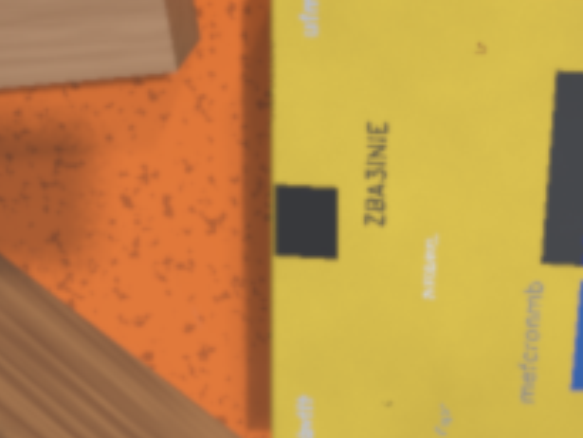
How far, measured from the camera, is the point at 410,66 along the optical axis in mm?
333

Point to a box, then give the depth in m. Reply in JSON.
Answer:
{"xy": [459, 200], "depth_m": 0.343}

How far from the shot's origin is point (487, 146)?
337 millimetres

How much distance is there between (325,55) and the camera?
13.17 inches

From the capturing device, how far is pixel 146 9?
0.353 meters

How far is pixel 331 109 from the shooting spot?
1.113ft
